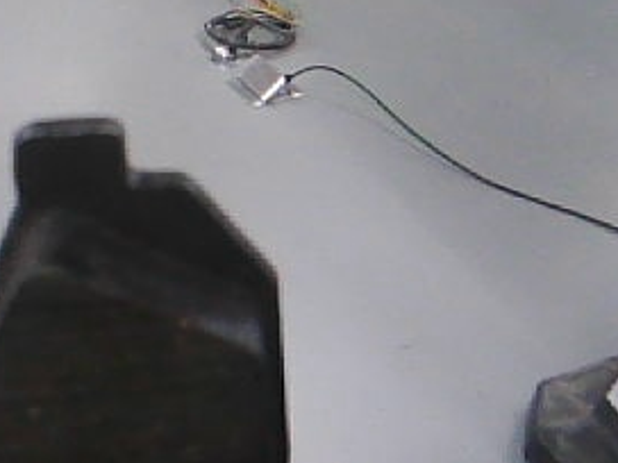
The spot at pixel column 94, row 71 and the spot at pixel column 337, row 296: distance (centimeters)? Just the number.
79.2
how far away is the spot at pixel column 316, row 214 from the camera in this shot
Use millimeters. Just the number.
1951
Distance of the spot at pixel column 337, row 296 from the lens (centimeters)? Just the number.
177.8
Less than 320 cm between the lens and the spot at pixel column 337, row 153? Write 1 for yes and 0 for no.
1
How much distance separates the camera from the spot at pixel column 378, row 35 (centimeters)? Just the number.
253.5
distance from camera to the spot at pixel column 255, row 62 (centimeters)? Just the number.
234.8
